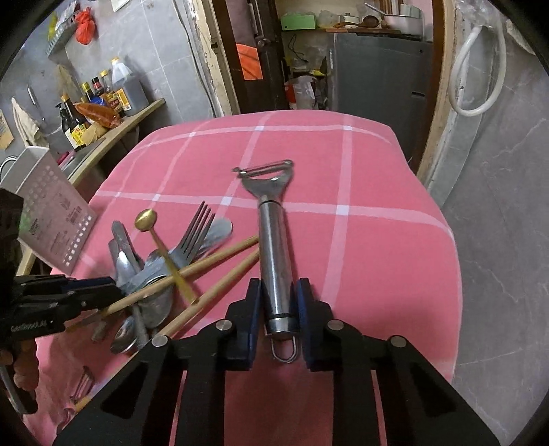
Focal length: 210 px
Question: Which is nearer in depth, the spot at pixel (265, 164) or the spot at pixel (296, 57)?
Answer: spot at pixel (265, 164)

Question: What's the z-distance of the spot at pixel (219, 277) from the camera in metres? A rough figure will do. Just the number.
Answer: 0.15

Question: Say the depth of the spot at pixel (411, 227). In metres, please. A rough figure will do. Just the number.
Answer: 0.13

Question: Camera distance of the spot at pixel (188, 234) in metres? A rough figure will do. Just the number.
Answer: 0.17

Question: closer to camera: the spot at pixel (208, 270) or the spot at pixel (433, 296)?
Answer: spot at pixel (433, 296)

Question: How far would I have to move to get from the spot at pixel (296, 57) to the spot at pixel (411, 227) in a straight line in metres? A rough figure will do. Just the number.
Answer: 1.89

